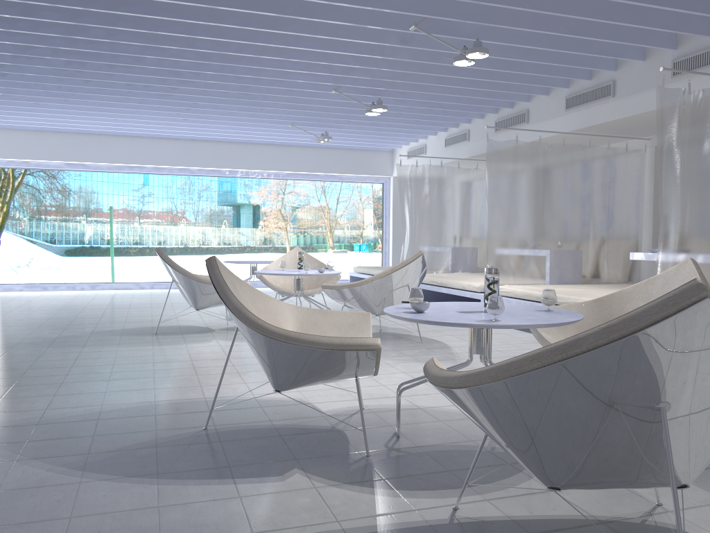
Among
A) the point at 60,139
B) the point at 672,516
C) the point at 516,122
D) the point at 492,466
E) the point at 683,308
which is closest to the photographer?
the point at 683,308

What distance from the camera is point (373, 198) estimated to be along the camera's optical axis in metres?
13.0

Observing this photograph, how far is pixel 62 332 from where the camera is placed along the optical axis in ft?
17.8

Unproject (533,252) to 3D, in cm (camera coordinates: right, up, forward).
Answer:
(184, 15, 635)

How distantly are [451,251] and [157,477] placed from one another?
6.69m

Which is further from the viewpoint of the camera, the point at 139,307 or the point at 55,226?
the point at 55,226

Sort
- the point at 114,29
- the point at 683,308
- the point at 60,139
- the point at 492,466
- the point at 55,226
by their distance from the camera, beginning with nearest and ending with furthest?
the point at 683,308 < the point at 492,466 < the point at 114,29 < the point at 60,139 < the point at 55,226

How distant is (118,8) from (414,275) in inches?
118

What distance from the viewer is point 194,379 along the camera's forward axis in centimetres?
365

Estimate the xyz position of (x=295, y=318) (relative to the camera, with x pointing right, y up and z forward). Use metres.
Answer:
(-0.29, -0.25, 3.02)

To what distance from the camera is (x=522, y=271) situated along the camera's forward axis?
6.32 metres

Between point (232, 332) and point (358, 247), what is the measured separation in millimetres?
7539

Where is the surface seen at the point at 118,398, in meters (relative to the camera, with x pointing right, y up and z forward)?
(-1.23, -0.68, 3.20)

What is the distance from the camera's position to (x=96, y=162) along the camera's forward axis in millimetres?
9589

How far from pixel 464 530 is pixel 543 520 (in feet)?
0.83

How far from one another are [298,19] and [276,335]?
3.39 m

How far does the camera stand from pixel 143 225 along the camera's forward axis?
37.8 ft

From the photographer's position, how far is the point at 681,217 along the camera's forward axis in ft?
13.3

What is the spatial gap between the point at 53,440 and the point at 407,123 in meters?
6.90

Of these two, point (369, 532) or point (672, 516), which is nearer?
point (369, 532)

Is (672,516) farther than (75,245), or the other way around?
(75,245)

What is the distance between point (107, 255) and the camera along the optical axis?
37.2ft

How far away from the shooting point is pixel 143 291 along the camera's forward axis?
32.0 feet
